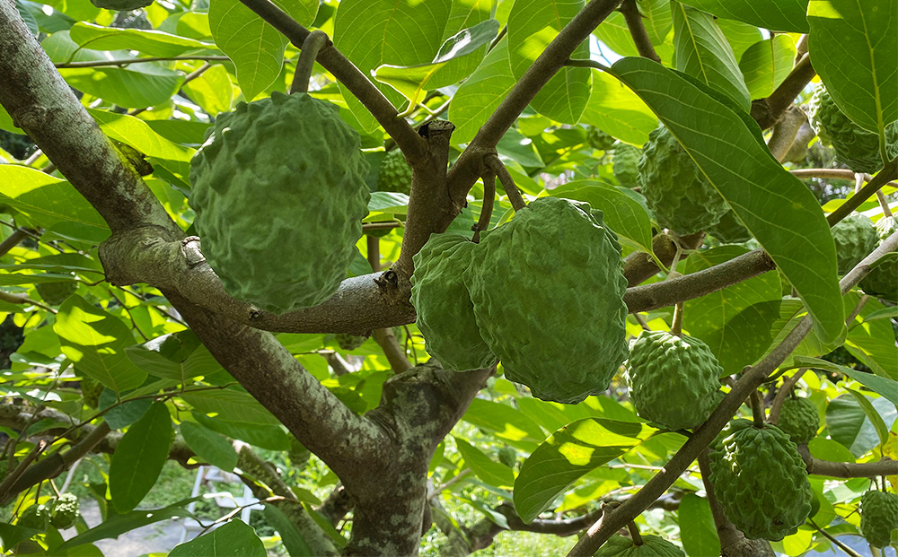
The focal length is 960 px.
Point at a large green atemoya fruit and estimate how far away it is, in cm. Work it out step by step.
Pixel: (280, 200)
Opposite edges: (277, 313), (282, 94)
Size in the image = sqrt((282 - 277)^2 + (313 - 94)^2) = 219 px
Physical size: about 10.2 cm
Distance from the camera = focal length * physical size / size in the image = 960 * 10.2 / 219 = 44.7 cm
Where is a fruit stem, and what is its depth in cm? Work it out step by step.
Pixel: (486, 205)
Opposite edges: (477, 242), (493, 172)
Size in the image = sqrt((493 - 477)^2 + (242 - 172)^2) = 72 px
Physical size: about 3.9 cm
Distance from the camera = focal length * physical size / size in the image = 960 * 3.9 / 72 = 52.0 cm
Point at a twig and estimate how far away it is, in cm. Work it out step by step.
Pixel: (138, 61)
Opposite edges: (54, 65), (226, 57)
Size in the image = sqrt((226 - 54)^2 + (65 - 57)^2) = 172 px
Physical size: about 16.8 cm
Distance from the camera = focal length * physical size / size in the image = 960 * 16.8 / 172 = 93.8 cm
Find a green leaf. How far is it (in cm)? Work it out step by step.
Pixel: (749, 185)
Opposite edges: (644, 58), (843, 327)
Size in the image = sqrt((843 - 644)^2 + (327 - 58)^2) = 335 px
Physical size: about 15.4 cm
Distance from the camera = focal length * physical size / size in the image = 960 * 15.4 / 335 = 44.1 cm
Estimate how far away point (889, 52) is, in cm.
51.6
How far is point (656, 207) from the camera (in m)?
0.68
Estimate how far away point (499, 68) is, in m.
0.72
